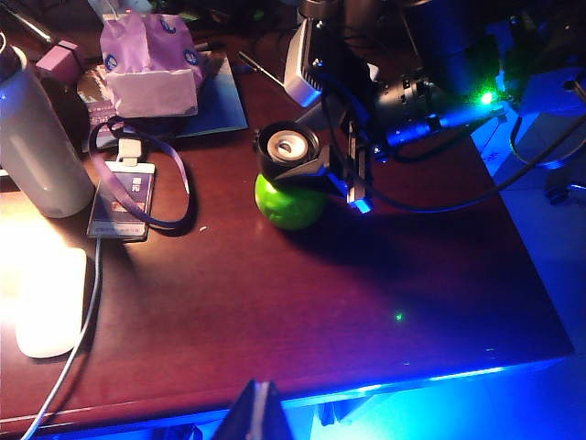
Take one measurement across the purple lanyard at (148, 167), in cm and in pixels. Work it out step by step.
Actual size ≈ 9.4 cm
Opposite edges: (117, 199), (170, 146)
Size in pixels = sqrt((170 - 117)^2 + (199 - 146)^2) = 75 px
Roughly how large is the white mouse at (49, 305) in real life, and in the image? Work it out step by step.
Actual size ≈ 10.5 cm
Opposite edges: (46, 356), (53, 254)
Size in pixels = sqrt((53 - 46)^2 + (356 - 254)^2) = 102 px
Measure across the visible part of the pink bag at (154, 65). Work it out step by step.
Actual size ≈ 12.0 cm
Opposite edges: (104, 65), (202, 65)
Size in pixels = 202 - 104 = 98 px
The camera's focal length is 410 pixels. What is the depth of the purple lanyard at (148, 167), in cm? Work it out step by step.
Distance from the camera = focal length * actual size / size in pixels = 410 * 9.4 / 75 = 51.4 cm
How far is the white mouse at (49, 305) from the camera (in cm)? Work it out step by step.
Distance from the camera = focal length * actual size / size in pixels = 410 * 10.5 / 102 = 42.2 cm
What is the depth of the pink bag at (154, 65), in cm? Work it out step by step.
Distance from the camera = focal length * actual size / size in pixels = 410 * 12.0 / 98 = 50.2 cm
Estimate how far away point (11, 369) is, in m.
0.382
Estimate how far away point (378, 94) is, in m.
0.358
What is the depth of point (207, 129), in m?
0.551
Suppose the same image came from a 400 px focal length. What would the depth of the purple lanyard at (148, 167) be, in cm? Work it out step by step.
Distance from the camera = focal length * actual size / size in pixels = 400 * 9.4 / 75 = 50.1 cm
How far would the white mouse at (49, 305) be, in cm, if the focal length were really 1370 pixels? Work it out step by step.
Distance from the camera = focal length * actual size / size in pixels = 1370 * 10.5 / 102 = 141.0 cm
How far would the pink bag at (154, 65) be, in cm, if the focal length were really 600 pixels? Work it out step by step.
Distance from the camera = focal length * actual size / size in pixels = 600 * 12.0 / 98 = 73.5 cm
